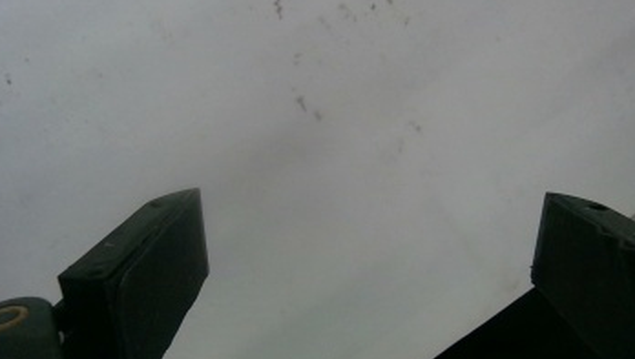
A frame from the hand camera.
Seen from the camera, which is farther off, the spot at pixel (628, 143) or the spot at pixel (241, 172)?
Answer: the spot at pixel (628, 143)
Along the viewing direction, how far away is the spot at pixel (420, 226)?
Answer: roughly 21.2 centimetres
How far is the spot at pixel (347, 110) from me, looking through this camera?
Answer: roughly 19.5 centimetres
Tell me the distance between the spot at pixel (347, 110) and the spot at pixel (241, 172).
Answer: roughly 6.0 centimetres
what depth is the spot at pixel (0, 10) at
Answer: roughly 16.4 centimetres
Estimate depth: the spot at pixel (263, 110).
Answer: roughly 18.8 centimetres
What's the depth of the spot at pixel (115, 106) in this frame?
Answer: roughly 17.7 centimetres
